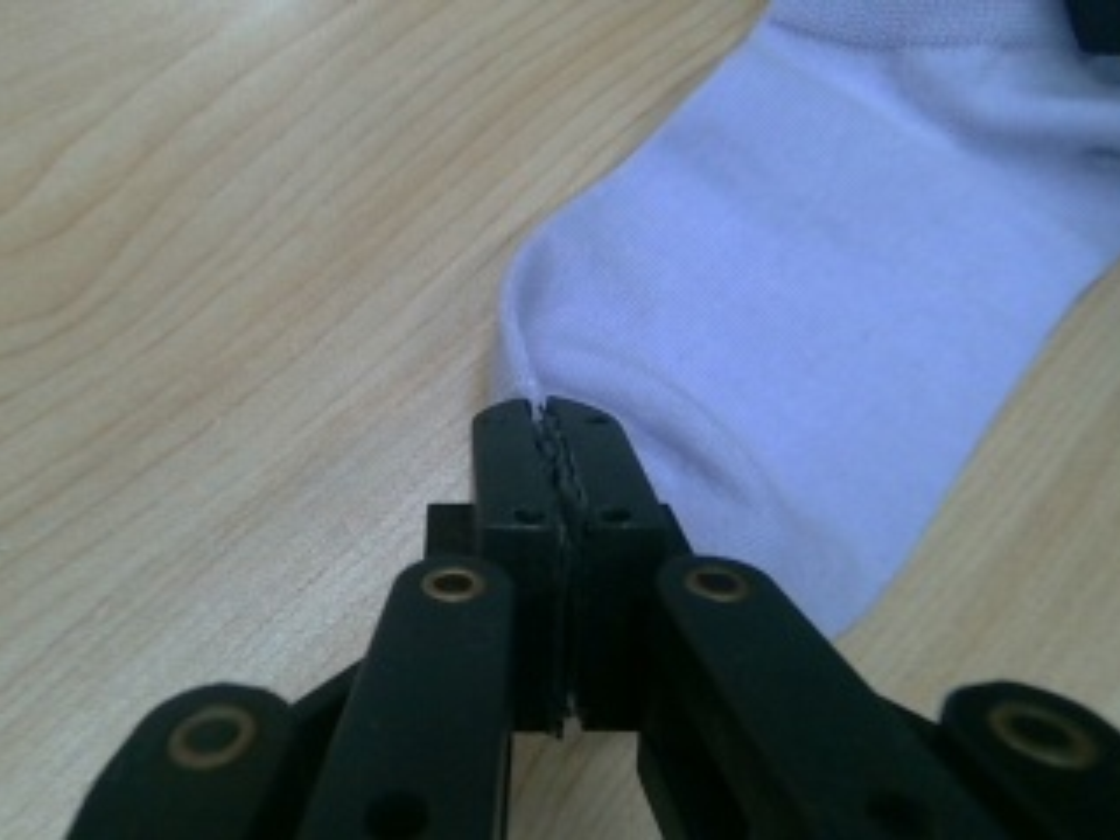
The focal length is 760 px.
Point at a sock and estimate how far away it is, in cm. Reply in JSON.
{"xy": [796, 292], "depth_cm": 13.3}
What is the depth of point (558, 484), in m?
0.09
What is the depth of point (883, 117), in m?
0.16
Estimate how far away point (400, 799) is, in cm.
5.0
